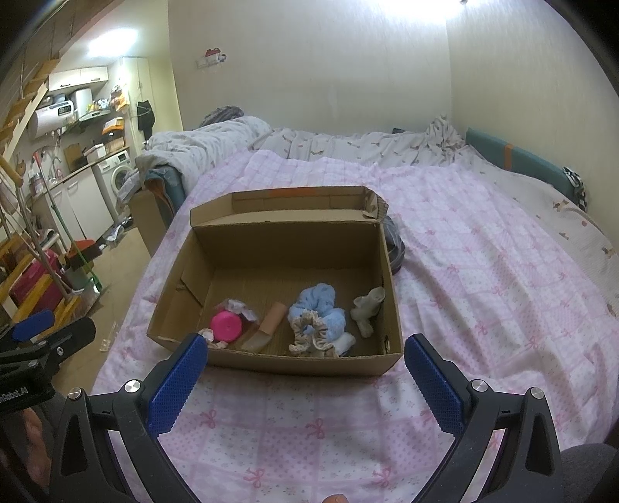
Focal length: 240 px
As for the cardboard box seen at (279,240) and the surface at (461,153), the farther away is the surface at (461,153).
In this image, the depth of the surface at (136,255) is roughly 151.0 cm.
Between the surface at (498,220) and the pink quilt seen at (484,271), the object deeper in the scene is the surface at (498,220).
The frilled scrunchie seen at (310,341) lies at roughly 26.9 cm from the camera.
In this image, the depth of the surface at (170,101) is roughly 255.2 cm.
